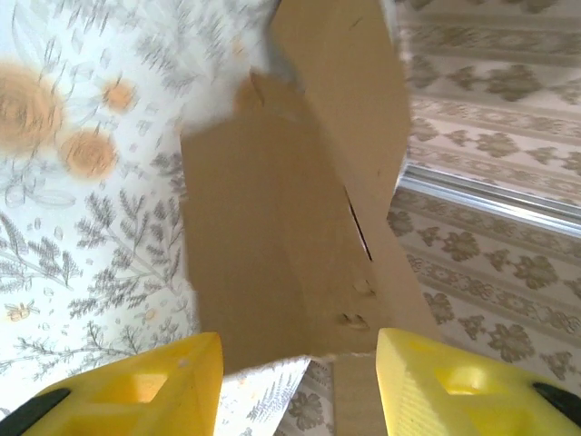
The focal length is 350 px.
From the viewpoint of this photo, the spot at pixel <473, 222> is 73.0 centimetres away.
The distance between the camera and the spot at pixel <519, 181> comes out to 66.4 centimetres.
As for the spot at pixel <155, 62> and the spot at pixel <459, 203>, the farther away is the spot at pixel <459, 203>.
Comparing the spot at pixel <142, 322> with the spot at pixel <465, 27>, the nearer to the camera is the spot at pixel <142, 322>.
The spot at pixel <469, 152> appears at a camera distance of 66.2 centimetres.
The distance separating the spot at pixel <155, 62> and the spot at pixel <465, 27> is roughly 41.9 centimetres.
